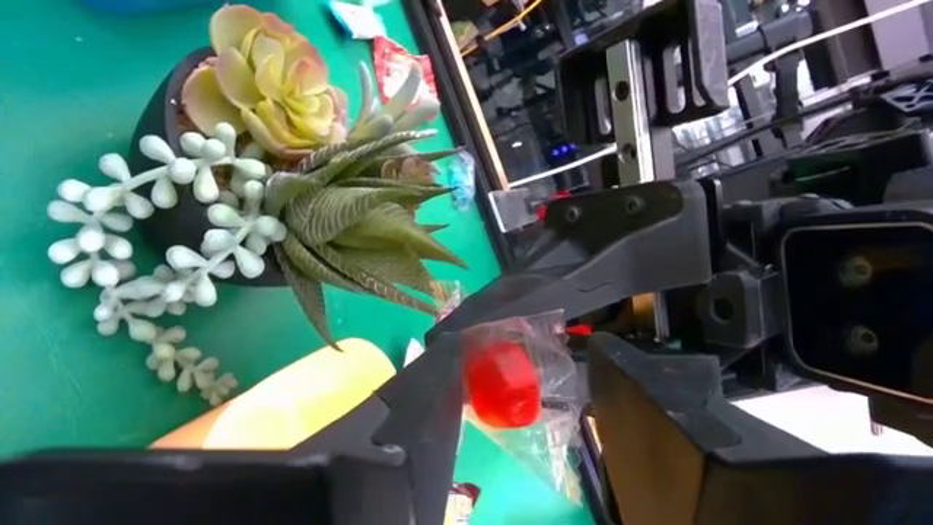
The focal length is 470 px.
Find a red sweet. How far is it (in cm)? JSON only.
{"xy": [500, 374], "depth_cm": 11.0}
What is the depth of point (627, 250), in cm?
13.0
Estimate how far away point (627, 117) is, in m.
0.15
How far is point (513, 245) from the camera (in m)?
0.57
